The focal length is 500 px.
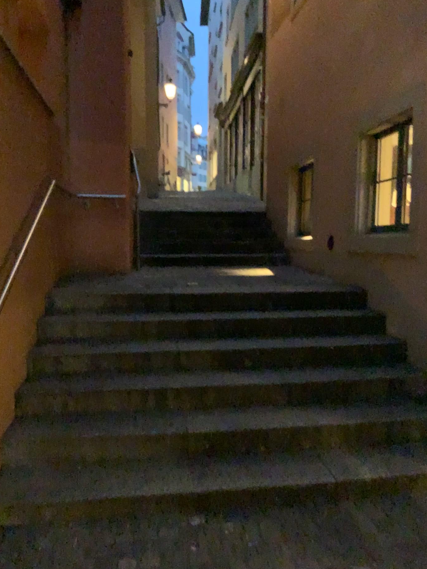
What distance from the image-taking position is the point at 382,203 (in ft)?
14.1

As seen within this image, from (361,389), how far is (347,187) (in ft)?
7.36

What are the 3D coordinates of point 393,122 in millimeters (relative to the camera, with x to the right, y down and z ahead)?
(1432, -1289, 3936)

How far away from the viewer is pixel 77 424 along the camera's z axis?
9.44 ft

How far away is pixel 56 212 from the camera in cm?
428

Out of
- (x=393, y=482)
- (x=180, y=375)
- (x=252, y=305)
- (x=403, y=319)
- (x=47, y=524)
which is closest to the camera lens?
(x=47, y=524)

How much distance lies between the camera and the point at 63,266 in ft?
15.3

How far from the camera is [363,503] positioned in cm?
263

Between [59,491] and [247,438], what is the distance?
3.49 feet

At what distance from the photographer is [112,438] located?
2776 mm

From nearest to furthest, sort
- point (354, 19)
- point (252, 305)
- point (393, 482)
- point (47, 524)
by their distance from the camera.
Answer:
1. point (47, 524)
2. point (393, 482)
3. point (252, 305)
4. point (354, 19)

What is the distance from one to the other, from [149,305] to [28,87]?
185cm

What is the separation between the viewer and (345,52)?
475 centimetres

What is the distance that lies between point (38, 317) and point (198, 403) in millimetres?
1439

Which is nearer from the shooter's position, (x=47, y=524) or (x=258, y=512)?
(x=47, y=524)

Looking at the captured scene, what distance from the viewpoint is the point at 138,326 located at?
3811mm

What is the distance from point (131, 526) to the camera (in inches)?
93.4

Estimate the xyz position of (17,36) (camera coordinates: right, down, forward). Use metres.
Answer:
(-1.56, -1.97, 3.94)

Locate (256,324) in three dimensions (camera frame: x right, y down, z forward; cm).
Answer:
(34, 32, 395)

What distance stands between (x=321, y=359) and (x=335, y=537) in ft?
4.98

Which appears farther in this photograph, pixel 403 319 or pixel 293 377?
pixel 403 319

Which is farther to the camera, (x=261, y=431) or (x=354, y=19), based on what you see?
(x=354, y=19)

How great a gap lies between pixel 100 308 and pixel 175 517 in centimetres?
198
